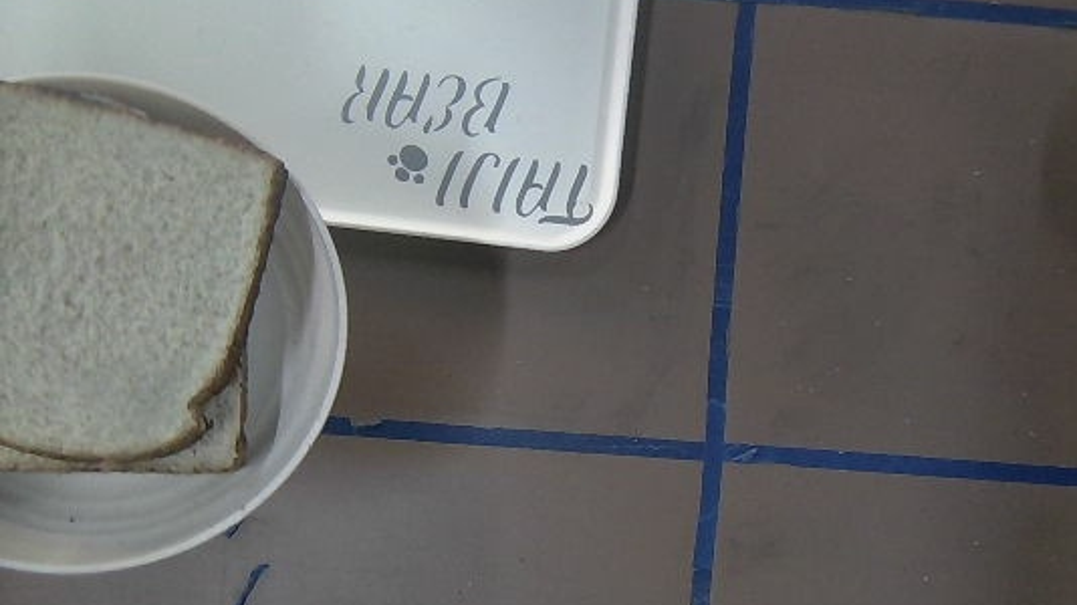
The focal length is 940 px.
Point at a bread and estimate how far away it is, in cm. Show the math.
Location: (136, 222)
Endpoints: (61, 459), (147, 117)
Apparent span = sqrt((147 - 61)^2 + (459 - 117)^2) = 353 px
Real span ≈ 13.0 cm
Distance from the camera = focal length * real span / apparent span = 940 * 13.0 / 353 = 34.6 cm
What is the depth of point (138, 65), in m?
0.477
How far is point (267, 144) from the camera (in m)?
0.480
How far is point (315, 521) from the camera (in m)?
0.488
